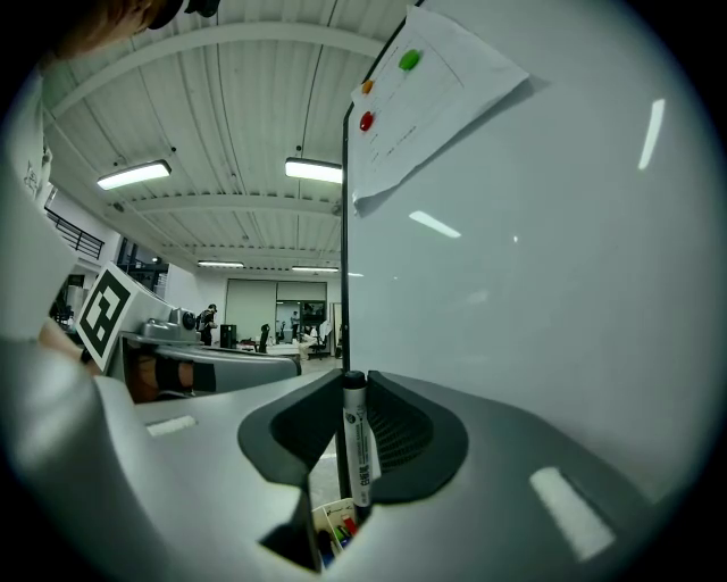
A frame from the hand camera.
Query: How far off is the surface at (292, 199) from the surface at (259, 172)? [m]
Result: 0.596m
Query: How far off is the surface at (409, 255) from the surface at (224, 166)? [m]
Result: 2.474m
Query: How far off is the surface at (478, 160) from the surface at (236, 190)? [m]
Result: 2.761m
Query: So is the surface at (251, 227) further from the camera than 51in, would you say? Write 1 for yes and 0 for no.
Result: 1
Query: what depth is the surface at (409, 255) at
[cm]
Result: 12.5cm
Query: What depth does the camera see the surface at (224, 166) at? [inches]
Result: 55.1in
